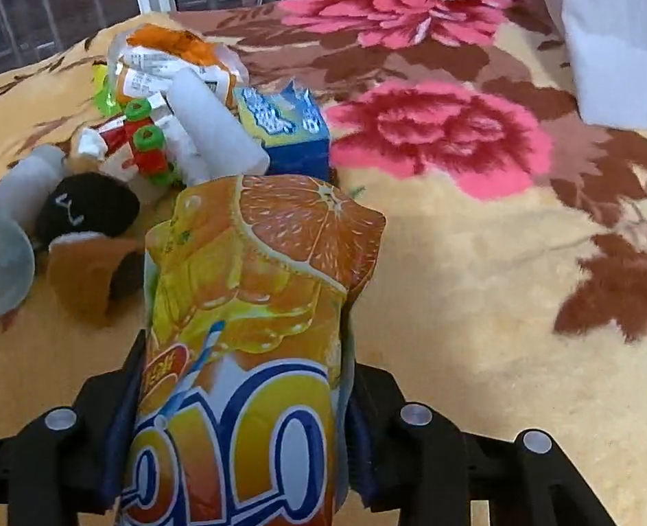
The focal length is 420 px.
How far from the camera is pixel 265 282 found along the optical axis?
92 mm

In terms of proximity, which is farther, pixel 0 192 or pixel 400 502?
pixel 0 192

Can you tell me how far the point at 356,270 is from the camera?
106 millimetres

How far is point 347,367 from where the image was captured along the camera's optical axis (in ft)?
0.322

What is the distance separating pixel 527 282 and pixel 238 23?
1.723 ft

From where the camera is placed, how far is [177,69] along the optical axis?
1.018 feet

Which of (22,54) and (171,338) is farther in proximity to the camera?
(22,54)

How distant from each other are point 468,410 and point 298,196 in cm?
11.5

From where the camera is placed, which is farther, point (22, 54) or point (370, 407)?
point (22, 54)

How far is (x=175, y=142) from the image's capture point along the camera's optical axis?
0.836 ft

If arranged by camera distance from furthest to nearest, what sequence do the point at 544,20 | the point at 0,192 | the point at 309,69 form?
the point at 544,20, the point at 309,69, the point at 0,192

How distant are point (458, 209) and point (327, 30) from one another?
13.78 inches

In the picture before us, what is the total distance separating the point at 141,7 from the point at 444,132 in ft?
1.646

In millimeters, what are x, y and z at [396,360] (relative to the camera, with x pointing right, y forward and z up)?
(33, 183, -43)

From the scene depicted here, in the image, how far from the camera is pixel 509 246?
0.249 m

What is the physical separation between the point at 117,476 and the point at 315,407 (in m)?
0.043

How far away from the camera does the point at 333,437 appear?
82mm

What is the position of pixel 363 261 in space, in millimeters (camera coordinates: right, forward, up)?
(10, 109, 0)

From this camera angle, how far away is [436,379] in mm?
174

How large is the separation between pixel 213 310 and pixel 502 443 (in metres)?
0.073

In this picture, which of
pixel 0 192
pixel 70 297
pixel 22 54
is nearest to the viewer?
pixel 70 297

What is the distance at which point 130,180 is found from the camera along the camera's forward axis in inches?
10.11

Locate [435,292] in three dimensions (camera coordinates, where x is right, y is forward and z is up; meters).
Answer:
(0.060, 0.219, -0.016)
